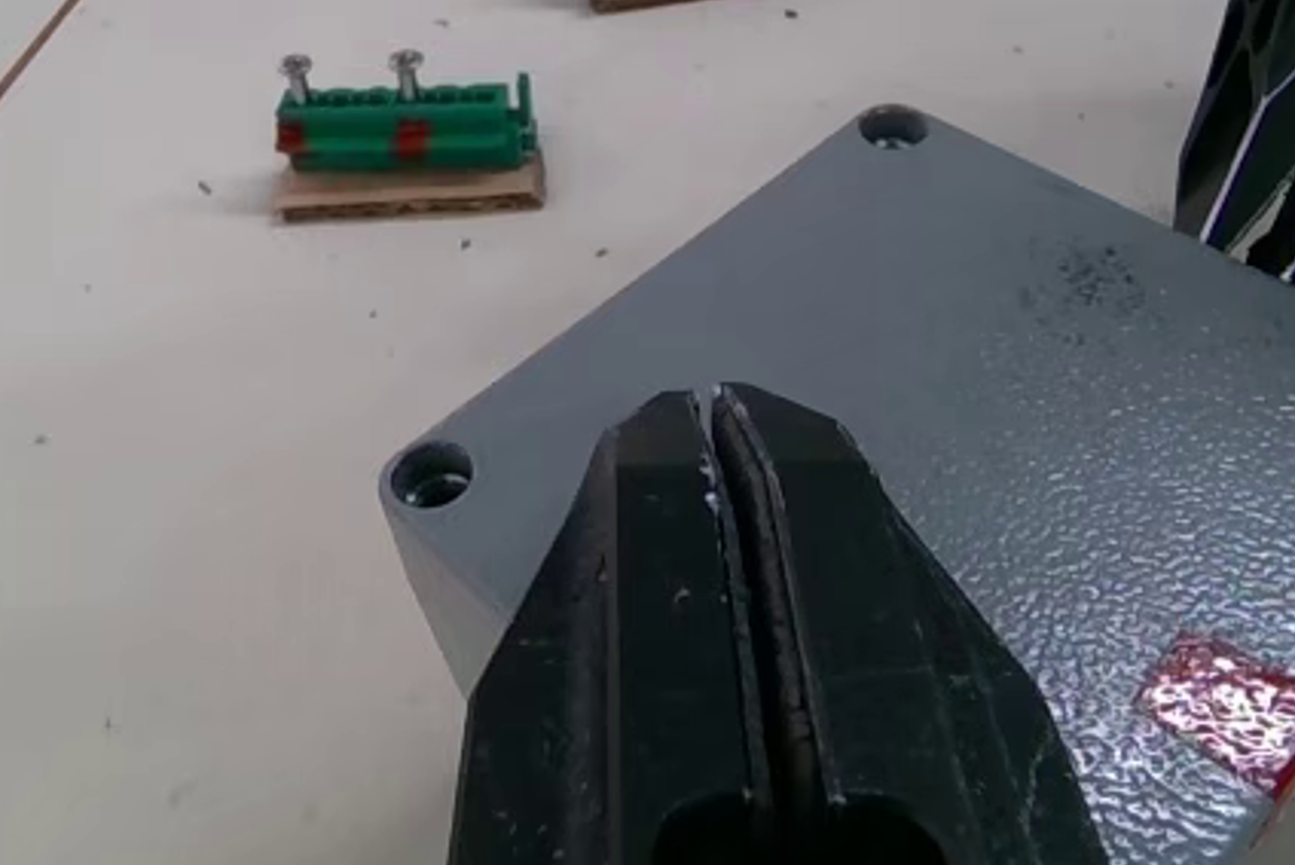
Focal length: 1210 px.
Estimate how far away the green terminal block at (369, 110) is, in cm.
22.7
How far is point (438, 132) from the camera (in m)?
0.22
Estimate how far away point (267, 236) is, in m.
0.23
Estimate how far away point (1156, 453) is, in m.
0.11
